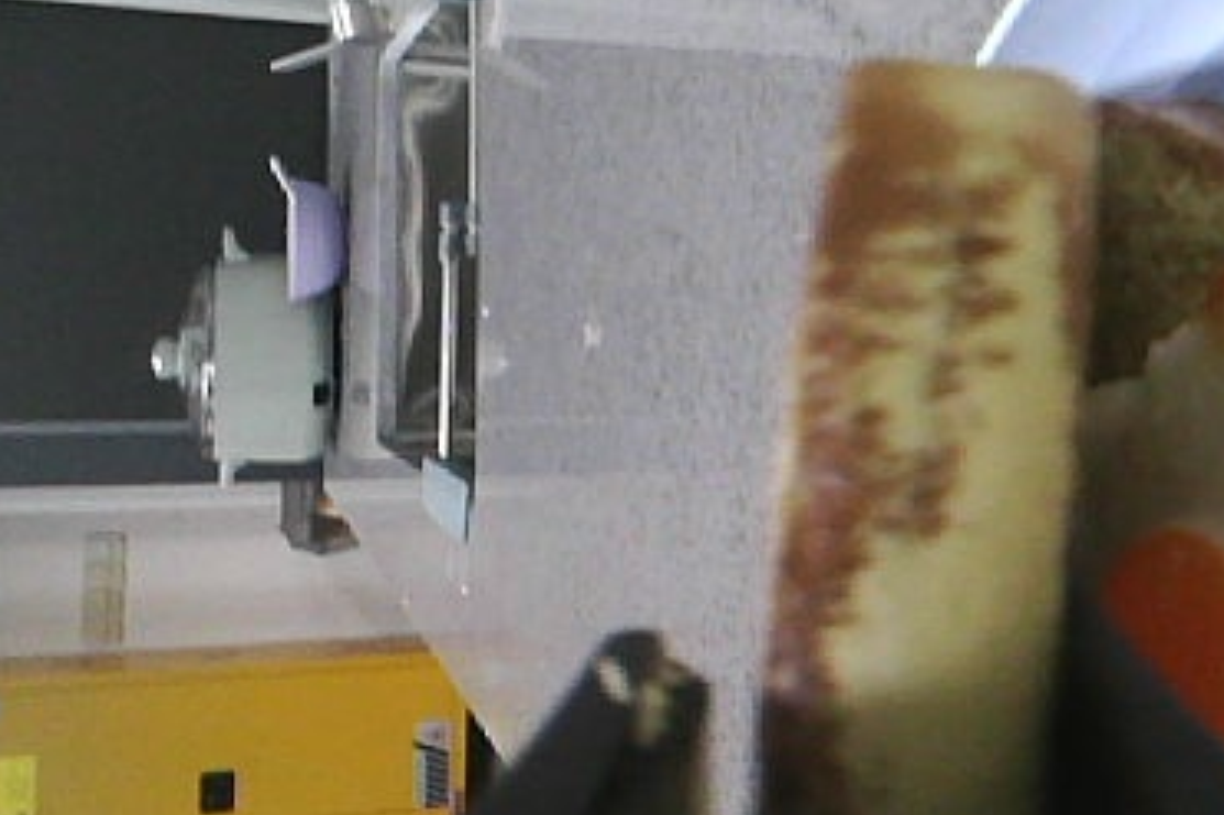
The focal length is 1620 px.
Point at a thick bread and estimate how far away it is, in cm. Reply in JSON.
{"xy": [941, 325], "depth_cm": 10.3}
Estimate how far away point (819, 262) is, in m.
0.108
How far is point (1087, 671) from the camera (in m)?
0.102
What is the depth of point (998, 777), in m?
0.099
